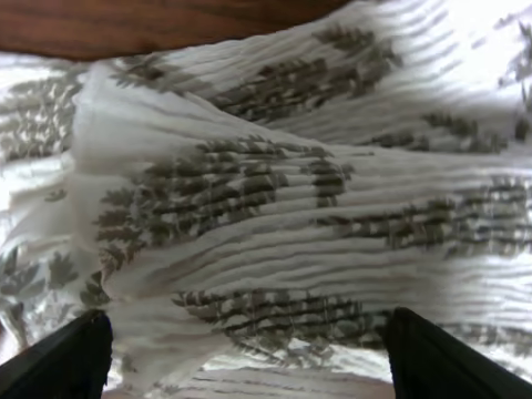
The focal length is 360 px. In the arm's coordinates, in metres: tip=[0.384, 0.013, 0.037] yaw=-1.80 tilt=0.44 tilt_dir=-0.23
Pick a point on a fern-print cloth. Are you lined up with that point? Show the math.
Fern-print cloth: pixel (261, 187)
Where the gripper would land: (239, 324)
Offset right in the image ≈ 0.006 m
Offset up in the image ≈ 0.037 m
Image right, in the arm's axes = (cos(yaw), sin(yaw)) = (cos(-1.80), sin(-1.80)) = (-0.227, -0.974)
Image up, in the arm's axes = (-sin(yaw), cos(yaw)) = (0.974, -0.227)
Move = offset right × image right + offset up × image up = 0.006 × (-0.227, -0.974) + 0.037 × (0.974, -0.227) = (0.035, -0.014) m
Goal = tip + move = (0.384, 0.013) + (0.035, -0.014) = (0.419, -0.001) m
Distance to move = √(0.035² + (-0.014)²) = 0.038 m
Lined up (within 0.02 m)? 0.038 ≥ 0.02, so no
